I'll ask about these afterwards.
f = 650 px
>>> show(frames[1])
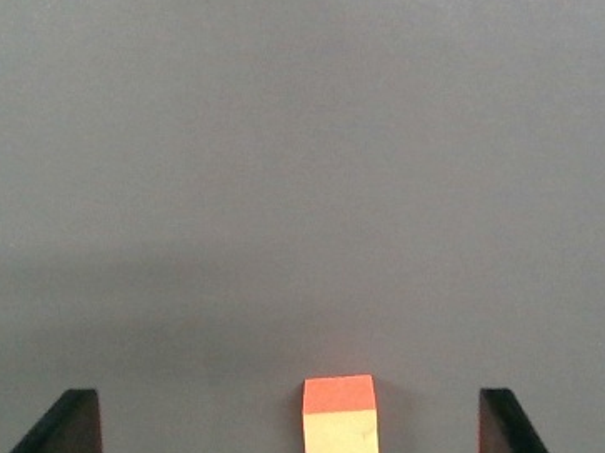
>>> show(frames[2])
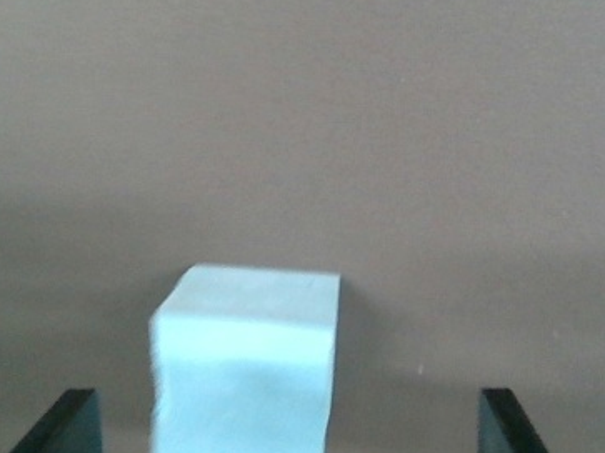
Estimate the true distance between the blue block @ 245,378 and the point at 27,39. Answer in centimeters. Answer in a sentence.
The real-world distance between the blue block @ 245,378 and the point at 27,39 is approximately 16.2 cm.
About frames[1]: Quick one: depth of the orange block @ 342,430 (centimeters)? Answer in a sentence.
Seen from the camera, the orange block @ 342,430 lies at a depth of 53.7 cm.
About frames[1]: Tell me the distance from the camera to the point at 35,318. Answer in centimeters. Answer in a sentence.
The camera sees the point at 35,318 at a depth of 59.0 cm.
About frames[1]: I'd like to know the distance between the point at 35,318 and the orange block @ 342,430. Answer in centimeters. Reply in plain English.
Straight-line distance, the point at 35,318 to the orange block @ 342,430: 29.0 cm.
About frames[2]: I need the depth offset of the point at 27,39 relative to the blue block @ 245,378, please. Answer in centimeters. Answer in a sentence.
Measured from the camera, the point at 27,39 sits behind the blue block @ 245,378 by 3.8 cm.
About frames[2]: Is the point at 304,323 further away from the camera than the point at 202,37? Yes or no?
No.
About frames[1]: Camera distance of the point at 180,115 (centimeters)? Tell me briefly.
The scene depth at the point at 180,115 is 54.2 cm.
